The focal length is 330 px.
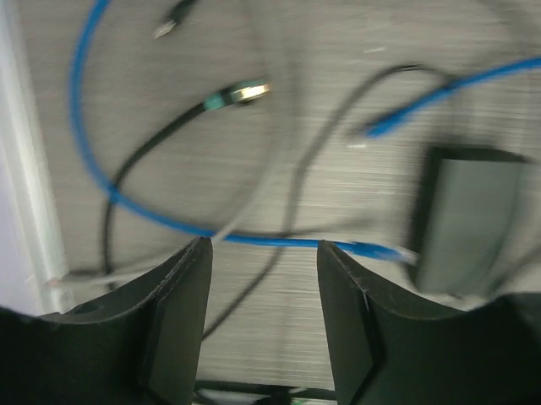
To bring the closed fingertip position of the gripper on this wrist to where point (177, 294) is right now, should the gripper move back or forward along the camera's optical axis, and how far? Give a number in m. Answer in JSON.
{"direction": "back", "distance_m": 0.057}

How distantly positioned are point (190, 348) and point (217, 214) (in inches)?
6.54

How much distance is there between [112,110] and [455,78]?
0.813 feet

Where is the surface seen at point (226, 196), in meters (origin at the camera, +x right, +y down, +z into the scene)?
(-0.036, -0.007, 0.264)

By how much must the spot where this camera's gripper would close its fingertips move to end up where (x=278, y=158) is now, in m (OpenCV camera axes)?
(0.009, -0.053, 0.104)

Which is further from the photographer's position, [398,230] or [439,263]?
[398,230]

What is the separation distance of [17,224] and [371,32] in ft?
1.028

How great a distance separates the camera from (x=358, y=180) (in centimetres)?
26.1

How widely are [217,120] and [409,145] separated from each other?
0.477 ft

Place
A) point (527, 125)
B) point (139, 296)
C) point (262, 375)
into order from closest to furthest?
point (139, 296) → point (527, 125) → point (262, 375)

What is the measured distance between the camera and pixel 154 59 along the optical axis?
22.8 cm

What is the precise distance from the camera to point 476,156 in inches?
9.10

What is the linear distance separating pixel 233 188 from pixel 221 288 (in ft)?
0.312

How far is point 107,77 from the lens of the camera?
0.761 ft

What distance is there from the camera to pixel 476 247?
0.246 metres

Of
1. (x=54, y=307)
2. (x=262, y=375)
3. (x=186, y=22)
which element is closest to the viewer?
(x=186, y=22)

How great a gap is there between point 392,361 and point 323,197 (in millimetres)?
208

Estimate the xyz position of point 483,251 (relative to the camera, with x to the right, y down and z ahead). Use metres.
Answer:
(0.161, 0.036, 0.248)

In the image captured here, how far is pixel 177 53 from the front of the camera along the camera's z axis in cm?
22.7

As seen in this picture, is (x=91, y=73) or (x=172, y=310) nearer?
(x=172, y=310)

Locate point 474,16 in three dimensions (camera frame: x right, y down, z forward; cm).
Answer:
(13.6, -12.6, 22.0)

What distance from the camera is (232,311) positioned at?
0.999 feet

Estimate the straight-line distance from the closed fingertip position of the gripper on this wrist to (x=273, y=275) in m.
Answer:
0.149

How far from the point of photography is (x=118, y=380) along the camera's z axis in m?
0.062

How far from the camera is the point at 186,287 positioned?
0.103 metres

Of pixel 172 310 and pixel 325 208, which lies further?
pixel 325 208

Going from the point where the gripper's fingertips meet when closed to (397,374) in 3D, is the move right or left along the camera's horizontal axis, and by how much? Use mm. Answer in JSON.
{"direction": "right", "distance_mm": 27}
